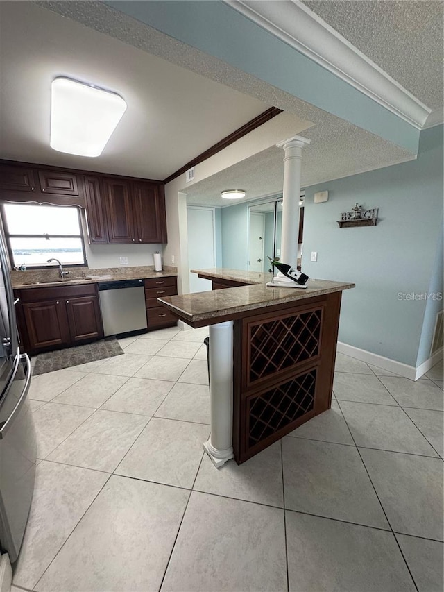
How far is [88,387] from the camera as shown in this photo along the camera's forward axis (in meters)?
2.28

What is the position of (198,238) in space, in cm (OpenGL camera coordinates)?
(-50, 121, -476)

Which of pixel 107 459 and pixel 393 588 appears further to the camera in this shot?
pixel 107 459

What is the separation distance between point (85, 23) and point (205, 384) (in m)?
2.42

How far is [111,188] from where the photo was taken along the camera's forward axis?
11.1 ft

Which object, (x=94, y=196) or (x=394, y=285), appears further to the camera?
(x=94, y=196)

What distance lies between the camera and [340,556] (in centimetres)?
102

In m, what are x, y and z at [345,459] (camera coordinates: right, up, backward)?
(0.81, -1.07, -1.48)

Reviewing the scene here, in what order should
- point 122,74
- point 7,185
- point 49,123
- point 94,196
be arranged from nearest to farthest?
1. point 122,74
2. point 49,123
3. point 7,185
4. point 94,196

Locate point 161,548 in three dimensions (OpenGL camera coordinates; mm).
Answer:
(-284, -1183, -1062)

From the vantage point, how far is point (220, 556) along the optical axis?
103cm

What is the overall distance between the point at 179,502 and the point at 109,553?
0.35 metres

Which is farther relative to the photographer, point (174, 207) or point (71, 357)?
point (174, 207)

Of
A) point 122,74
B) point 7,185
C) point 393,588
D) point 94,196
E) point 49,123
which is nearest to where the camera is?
point 393,588

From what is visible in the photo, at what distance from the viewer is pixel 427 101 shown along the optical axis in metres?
1.69

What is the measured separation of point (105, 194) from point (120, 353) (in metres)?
2.33

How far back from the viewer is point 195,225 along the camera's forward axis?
15.4ft

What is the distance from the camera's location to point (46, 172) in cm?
297

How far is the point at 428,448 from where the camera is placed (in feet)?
5.08

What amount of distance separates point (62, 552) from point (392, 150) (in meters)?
3.33

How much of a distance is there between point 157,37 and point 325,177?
92.1 inches

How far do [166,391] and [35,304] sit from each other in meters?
2.07

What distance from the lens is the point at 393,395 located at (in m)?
2.09
